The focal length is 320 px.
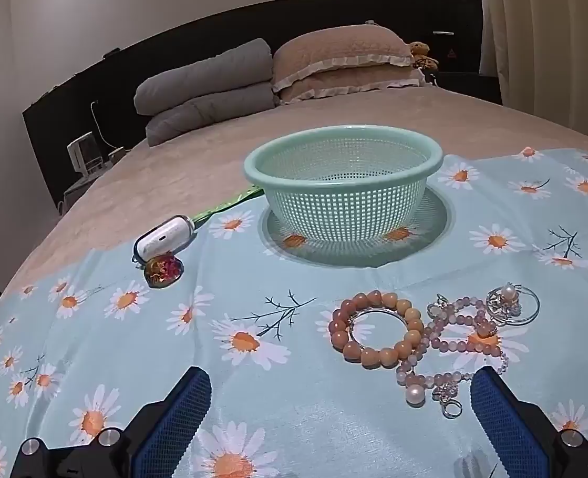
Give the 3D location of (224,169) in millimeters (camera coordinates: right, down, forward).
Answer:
(-141, -140, 627)

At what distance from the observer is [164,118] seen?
51.43 inches

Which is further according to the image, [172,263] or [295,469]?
[172,263]

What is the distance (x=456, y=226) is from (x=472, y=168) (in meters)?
0.14

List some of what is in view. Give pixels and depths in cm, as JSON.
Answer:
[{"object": "green basket", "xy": [342, 158], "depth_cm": 43.1}]

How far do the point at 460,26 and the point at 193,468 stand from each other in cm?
227.5

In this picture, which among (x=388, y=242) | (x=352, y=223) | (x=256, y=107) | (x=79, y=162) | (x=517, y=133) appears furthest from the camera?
(x=79, y=162)

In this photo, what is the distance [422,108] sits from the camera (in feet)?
2.74

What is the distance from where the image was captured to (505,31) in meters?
1.18

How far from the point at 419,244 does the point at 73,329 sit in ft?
1.26

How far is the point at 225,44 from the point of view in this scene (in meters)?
1.53

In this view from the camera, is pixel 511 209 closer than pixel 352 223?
No

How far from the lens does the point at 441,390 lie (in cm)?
16.4

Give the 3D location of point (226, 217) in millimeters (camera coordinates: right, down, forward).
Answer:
(-89, -29, 418)

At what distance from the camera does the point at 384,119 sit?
2.509 feet

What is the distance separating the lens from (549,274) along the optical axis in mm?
220

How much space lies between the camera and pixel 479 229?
296 millimetres

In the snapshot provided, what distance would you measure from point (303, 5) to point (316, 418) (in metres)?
1.91
